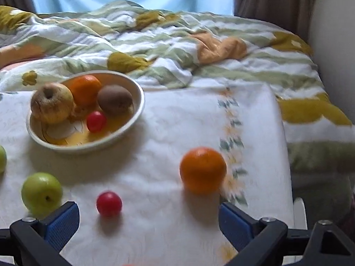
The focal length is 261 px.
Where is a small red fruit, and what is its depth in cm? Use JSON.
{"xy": [109, 204], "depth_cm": 28.8}
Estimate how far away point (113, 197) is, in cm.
29.2
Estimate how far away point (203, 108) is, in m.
0.42
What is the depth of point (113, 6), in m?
1.23
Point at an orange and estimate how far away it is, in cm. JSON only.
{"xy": [203, 170], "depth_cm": 28.6}
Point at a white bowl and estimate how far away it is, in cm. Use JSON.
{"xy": [139, 98], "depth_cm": 40.5}
